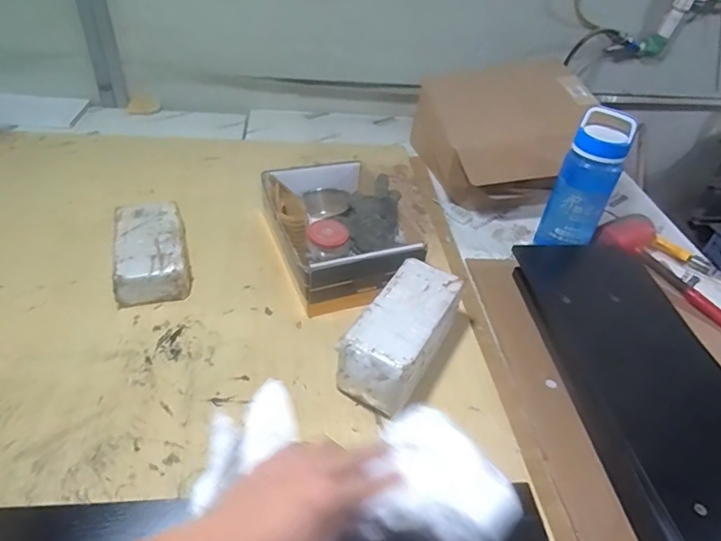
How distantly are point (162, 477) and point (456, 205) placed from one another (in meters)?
0.81

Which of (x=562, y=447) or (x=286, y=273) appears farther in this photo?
(x=286, y=273)

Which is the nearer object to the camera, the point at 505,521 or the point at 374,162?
the point at 505,521

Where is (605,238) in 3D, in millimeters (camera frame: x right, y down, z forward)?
(496, -65, 993)

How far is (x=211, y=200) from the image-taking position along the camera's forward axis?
106.1cm

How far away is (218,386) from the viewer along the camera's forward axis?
27.07 inches

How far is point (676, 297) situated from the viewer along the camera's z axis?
0.93m

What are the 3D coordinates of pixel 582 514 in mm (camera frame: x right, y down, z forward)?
(276, 303, 609)

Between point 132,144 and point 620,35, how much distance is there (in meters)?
1.32

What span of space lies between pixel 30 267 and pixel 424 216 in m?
0.75

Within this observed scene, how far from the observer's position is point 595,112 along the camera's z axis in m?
0.89

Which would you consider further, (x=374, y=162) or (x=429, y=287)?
(x=374, y=162)

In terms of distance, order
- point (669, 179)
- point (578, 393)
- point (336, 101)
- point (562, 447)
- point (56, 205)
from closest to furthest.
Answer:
point (562, 447) → point (578, 393) → point (56, 205) → point (336, 101) → point (669, 179)

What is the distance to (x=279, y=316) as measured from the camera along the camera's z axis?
804 millimetres

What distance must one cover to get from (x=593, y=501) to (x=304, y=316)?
0.48 m

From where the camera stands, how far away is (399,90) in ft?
4.66

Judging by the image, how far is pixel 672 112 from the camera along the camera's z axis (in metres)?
1.59

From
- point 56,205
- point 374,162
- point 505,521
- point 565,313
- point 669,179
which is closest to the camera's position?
point 505,521

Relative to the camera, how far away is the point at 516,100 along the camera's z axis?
3.503 feet

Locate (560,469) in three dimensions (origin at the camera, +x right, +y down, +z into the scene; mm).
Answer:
(265, 263, 649)

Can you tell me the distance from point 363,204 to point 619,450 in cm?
55.8

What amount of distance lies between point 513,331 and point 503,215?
0.38 metres

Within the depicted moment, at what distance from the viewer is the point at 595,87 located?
149.5 centimetres
